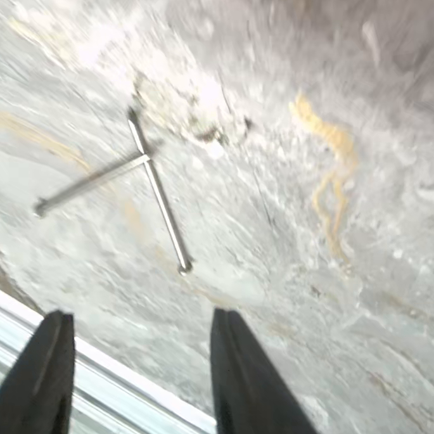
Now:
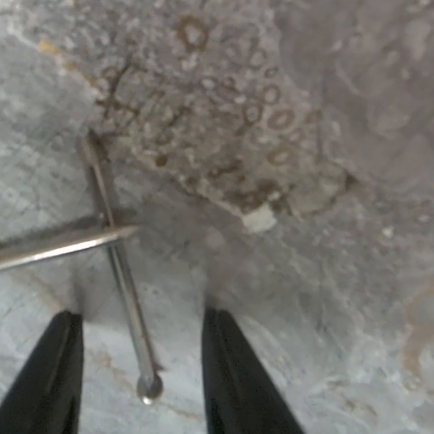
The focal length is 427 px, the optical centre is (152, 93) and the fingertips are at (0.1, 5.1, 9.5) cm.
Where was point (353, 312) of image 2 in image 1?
[285, 209]
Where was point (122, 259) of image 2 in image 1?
[156, 177]
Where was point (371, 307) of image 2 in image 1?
[293, 204]
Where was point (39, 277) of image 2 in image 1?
[120, 193]
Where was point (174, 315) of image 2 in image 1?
[190, 216]
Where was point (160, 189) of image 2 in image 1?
[165, 135]
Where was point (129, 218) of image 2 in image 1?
[154, 151]
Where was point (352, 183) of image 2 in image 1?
[250, 124]
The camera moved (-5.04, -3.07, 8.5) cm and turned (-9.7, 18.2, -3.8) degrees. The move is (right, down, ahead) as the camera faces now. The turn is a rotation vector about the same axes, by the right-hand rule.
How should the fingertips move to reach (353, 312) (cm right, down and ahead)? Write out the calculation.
Match in image 1: (285, 209)
Lens distortion: small
With the camera's turn undone = (285, 209) rotated by (9.7, -18.2, 3.8) degrees = (138, 134)
Disparity in x = 138 - 353 = -215 px
Pixels from centre = 138 - 152 = -14 px
Depth = (focal length × move right - pixels from centre × move ahead) / disparity = (427 × (-5.04) - (-14) × 8.5) / (-215) = (-2152.08 - (-119)) / (-215) = -2033.08 / (-215) = 9.5 cm
Right of the camera ≈ 4.5 cm
Down from the camera ≈ 4.5 cm
From the fingertips = (right, down, depth) - fingertips = (4.5, 4.5, 9.5) - (0.1, 5.1, 9.5) = (4.4, -0.6, 0.0) cm
Is that point where the fingertips would close? maybe
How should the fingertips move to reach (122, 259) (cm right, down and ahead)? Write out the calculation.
Match in image 1: (156, 177)
Lens distortion: small
With the camera's turn undone = (156, 177) rotated by (9.7, -18.2, 3.8) degrees = (14, 101)
Disparity in y = 101 - 259 = -158 px
Pixels from centre = 101 - 93 = 8 px
Depth = (focal length × move down - pixels from centre × move ahead) / disparity = (427 × (-3.07) - 8 × 8.5) / (-158) = (-1310.89 - 68) / (-158) = -1378.89 / (-158) = 8.7 cm
Right of the camera ≈ -0.6 cm
Down from the camera ≈ 3.2 cm
From the fingertips = (right, down, depth) - fingertips = (-0.6, 3.2, 8.7) - (0.1, 5.1, 9.5) = (-0.7, -1.9, -0.8) cm
Is that point where the fingertips would close? no
